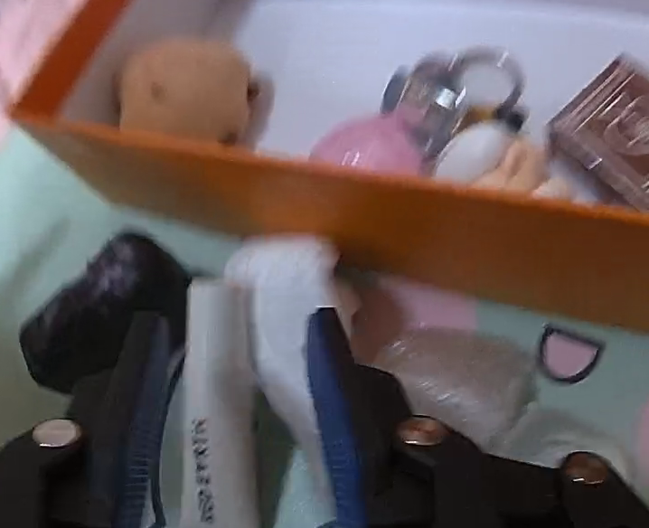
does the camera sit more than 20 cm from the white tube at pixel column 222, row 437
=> no
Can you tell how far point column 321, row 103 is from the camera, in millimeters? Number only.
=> 212
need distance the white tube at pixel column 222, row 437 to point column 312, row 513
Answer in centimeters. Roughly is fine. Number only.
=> 4
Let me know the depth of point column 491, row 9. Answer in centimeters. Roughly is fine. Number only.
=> 20
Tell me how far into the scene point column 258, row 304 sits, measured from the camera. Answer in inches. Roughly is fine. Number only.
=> 6
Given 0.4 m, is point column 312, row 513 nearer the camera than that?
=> yes
